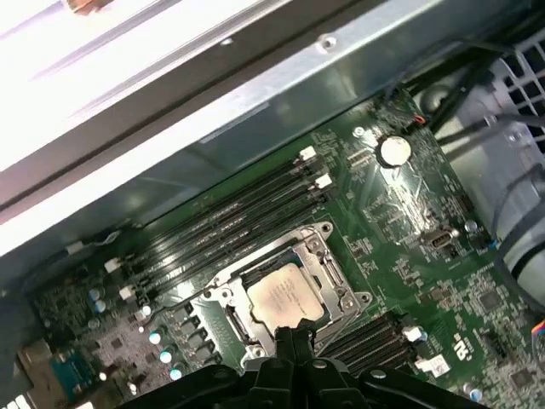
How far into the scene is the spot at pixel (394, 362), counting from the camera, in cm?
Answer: 23.0 centimetres
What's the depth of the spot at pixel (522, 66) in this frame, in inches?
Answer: 8.5 inches
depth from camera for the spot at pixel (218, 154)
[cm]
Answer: 16.2 centimetres
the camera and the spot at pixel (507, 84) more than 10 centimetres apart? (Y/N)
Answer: Y
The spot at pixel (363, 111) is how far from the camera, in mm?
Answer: 233 millimetres
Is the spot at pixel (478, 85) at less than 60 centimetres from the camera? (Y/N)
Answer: Y
